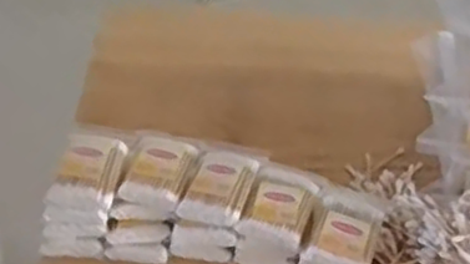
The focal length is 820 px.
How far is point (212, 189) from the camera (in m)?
0.742
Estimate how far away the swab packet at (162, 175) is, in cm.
76.3
